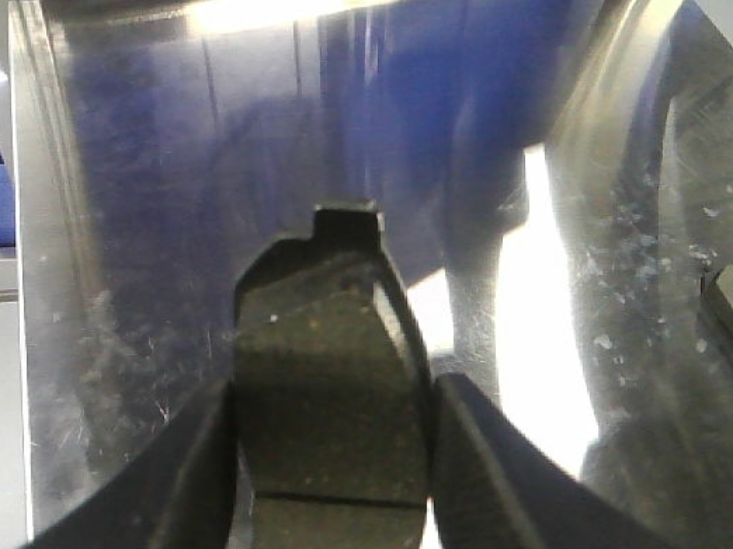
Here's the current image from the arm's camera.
[INFO] depth to the surface at column 195, row 134: 468 mm
[INFO] depth at the surface at column 240, row 169: 459 mm
[INFO] depth at the surface at column 507, row 7: 625 mm
[INFO] true distance the surface at column 73, row 329 to the surface at column 507, row 7: 468 mm
[INFO] farther of the surface at column 586, row 440 and the surface at column 555, row 114: The surface at column 555, row 114
[INFO] range to the surface at column 142, row 431: 350 mm
[INFO] measured depth of the surface at column 73, row 329: 373 mm
